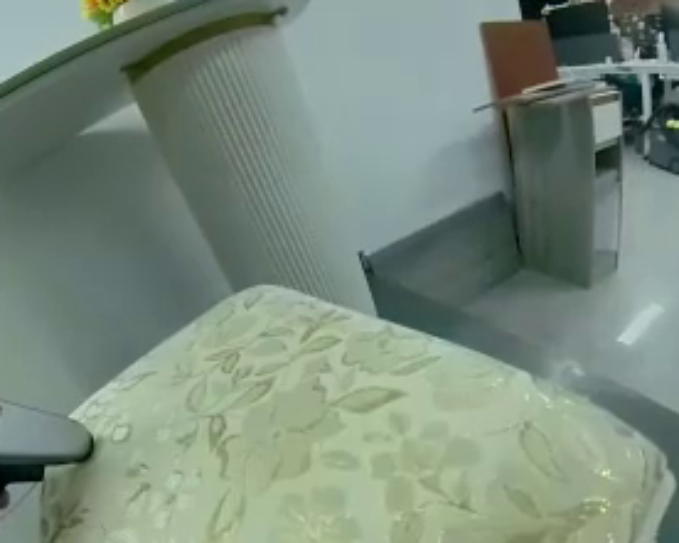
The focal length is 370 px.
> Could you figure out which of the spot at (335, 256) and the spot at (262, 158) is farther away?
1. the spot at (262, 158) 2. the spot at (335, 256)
2
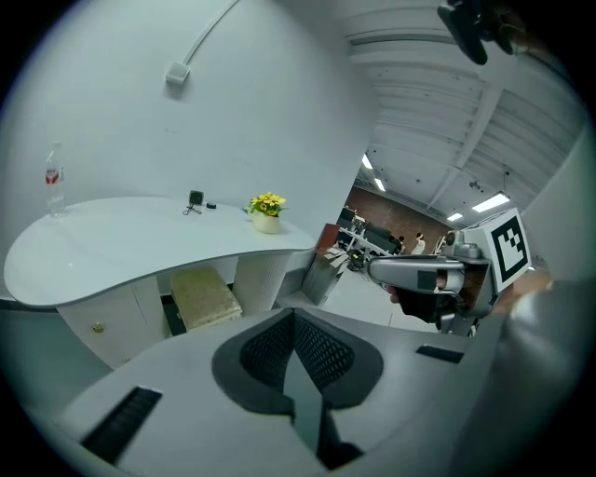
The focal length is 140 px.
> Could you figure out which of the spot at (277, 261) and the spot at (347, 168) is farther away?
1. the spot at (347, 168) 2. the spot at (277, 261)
1
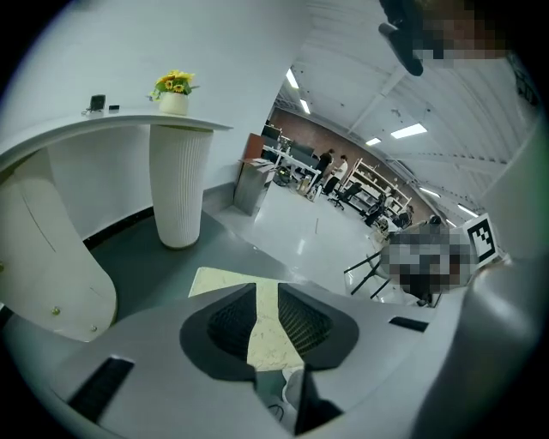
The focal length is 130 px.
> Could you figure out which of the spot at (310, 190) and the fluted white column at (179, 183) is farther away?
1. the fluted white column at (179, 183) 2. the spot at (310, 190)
2
